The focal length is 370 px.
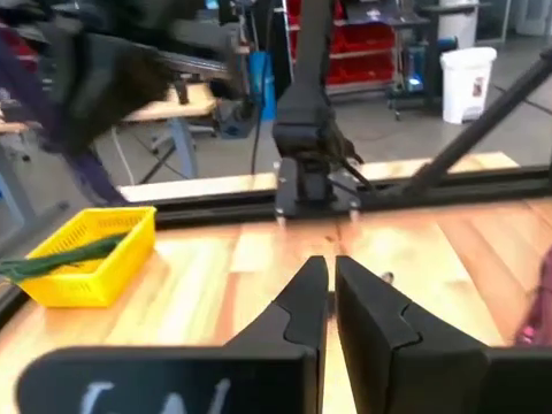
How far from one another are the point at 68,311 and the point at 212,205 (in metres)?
0.249

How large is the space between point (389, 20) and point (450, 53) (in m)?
0.652

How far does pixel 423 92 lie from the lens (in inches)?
142.68

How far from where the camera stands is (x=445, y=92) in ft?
10.911

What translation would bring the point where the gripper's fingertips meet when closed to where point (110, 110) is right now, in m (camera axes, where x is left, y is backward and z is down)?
(0.124, -0.140, -0.083)

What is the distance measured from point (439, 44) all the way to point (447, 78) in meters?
0.438

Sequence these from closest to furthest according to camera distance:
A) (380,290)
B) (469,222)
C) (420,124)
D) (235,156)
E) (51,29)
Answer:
1. (380,290)
2. (51,29)
3. (469,222)
4. (235,156)
5. (420,124)

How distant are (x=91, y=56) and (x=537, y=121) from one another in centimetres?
384.2

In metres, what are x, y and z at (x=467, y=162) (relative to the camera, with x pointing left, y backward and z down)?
(-0.347, -0.653, -0.080)

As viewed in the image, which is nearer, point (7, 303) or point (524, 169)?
point (7, 303)

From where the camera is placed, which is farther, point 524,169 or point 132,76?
point 524,169

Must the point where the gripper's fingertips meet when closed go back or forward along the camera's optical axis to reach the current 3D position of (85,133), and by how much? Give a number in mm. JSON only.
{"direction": "forward", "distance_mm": 135}

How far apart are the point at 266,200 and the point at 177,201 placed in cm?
14.7

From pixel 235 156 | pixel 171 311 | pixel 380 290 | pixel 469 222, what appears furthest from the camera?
pixel 235 156

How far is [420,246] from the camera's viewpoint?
0.458 metres

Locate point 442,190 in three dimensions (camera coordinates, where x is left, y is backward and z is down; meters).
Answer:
(-0.250, -0.545, -0.025)

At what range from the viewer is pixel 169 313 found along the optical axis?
1.362 ft

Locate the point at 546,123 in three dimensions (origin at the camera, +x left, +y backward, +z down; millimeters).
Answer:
(-2342, -3057, -721)

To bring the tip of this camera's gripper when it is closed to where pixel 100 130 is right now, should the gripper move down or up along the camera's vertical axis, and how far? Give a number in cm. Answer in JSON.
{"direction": "up", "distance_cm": 7.0}

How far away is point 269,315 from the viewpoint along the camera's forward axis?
2.71 inches

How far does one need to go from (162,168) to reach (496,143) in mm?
2693

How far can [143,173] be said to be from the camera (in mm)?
3056

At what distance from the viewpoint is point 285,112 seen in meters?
0.491

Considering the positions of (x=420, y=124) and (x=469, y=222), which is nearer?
(x=469, y=222)

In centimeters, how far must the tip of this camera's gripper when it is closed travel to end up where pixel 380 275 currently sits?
33.6

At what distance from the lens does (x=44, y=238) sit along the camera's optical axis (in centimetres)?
240.4

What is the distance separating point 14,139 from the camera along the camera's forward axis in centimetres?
383.0
